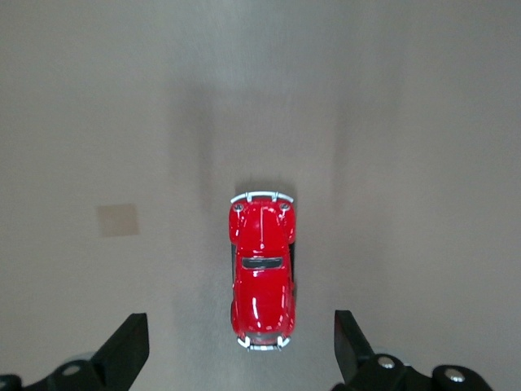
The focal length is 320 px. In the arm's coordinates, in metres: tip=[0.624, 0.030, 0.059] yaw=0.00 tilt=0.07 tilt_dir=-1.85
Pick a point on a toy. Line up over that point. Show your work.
Toy: at (261, 220)
Spot straight below the gripper: (247, 288)
Offset right in the picture ≈ 0.010 m
Offset up in the picture ≈ 0.043 m
Picture right, in the arm's axes = (cos(yaw), sin(yaw)) = (cos(0.00), sin(0.00)) = (1.000, 0.000)
Picture up, in the arm's axes = (-sin(yaw), cos(yaw)) = (0.000, 1.000)
Move = offset right × picture right + offset up × picture up = 0.010 × (1.000, 0.000) + 0.043 × (0.000, 1.000) = (0.010, 0.043) m
Target = tip + move = (0.624, 0.030) + (0.010, 0.043) = (0.634, 0.073) m
Length of the move = √(0.010² + 0.043²) = 0.044 m
Lined up before the move (within 0.02 m)? 0.044 ≥ 0.02, so no
